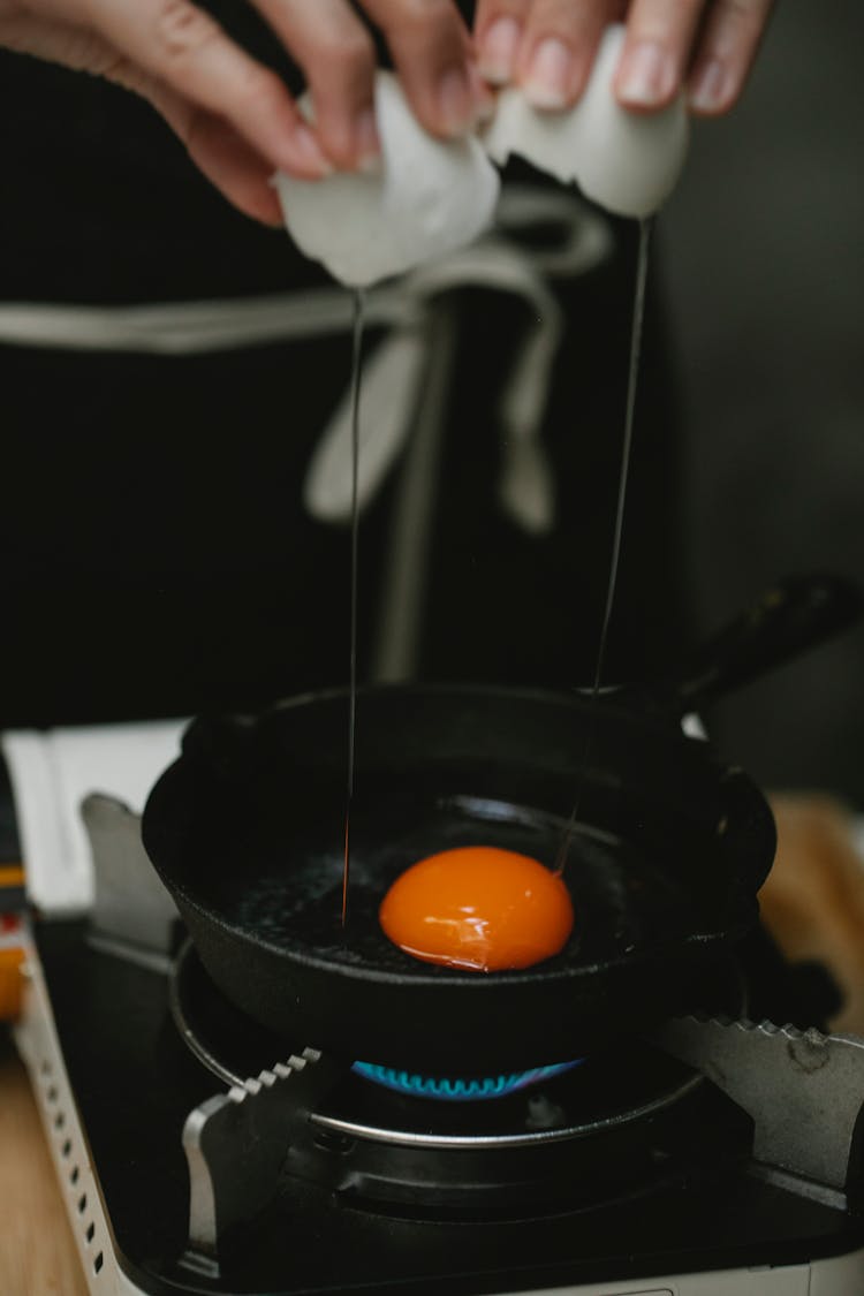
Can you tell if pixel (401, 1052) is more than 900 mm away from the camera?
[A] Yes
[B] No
B
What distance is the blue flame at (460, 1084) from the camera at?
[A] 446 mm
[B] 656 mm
A
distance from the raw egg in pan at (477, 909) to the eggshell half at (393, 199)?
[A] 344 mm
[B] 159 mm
B
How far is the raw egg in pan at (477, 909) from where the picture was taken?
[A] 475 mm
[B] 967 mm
A
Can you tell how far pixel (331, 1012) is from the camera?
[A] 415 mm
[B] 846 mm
A
